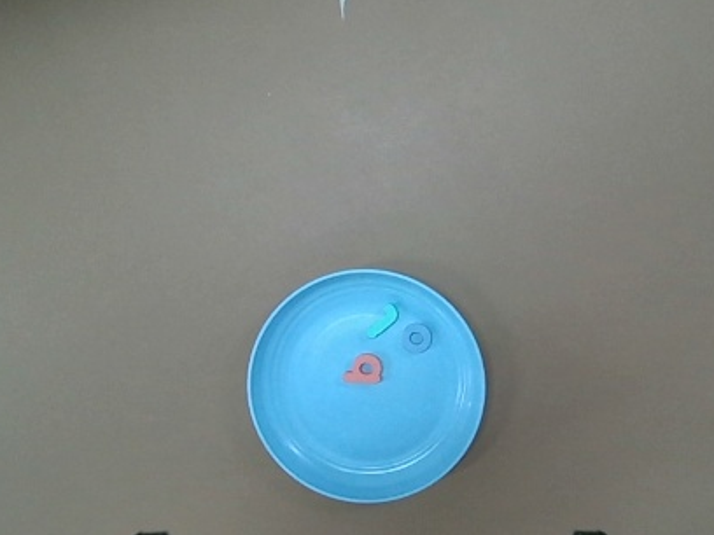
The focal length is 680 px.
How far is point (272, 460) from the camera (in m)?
0.590
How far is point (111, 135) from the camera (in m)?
0.568
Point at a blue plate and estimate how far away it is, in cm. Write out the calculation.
Position in the image: (366, 369)
Endpoints: (249, 386), (485, 386)
Apparent span = 485 - 249 = 236 px
Physical span ≈ 19.6 cm
Depth = focal length · physical span / apparent span = 680 · 19.6 / 236 = 56.5 cm
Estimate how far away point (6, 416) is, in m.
0.588
